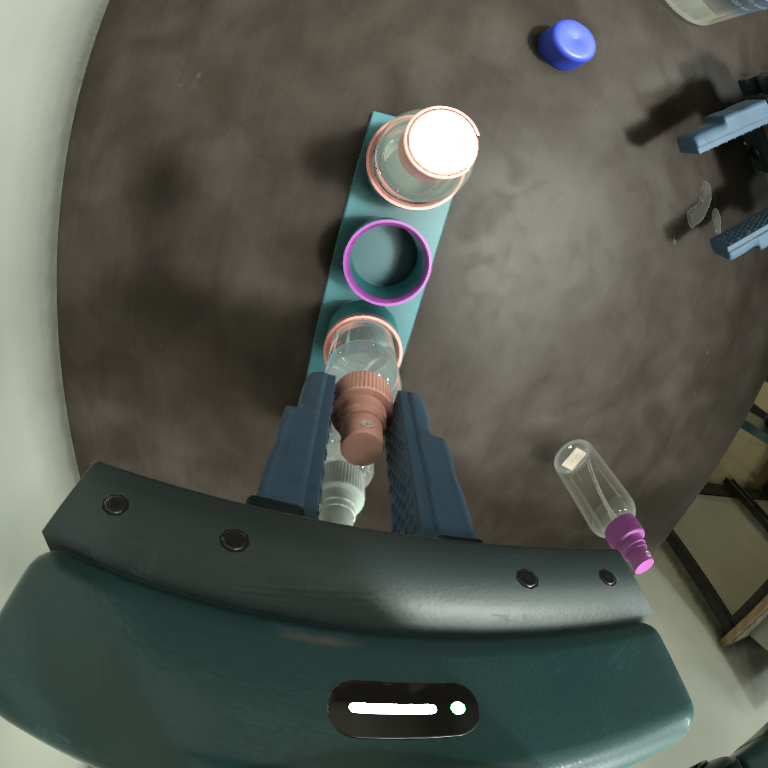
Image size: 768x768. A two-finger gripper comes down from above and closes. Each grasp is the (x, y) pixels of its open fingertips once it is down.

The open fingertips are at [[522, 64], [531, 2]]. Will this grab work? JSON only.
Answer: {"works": false, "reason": "slips"}

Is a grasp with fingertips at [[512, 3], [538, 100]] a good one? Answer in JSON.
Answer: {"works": false, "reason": "slips"}

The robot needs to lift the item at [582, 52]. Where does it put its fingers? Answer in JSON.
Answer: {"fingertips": [[533, 16], [588, 81]]}

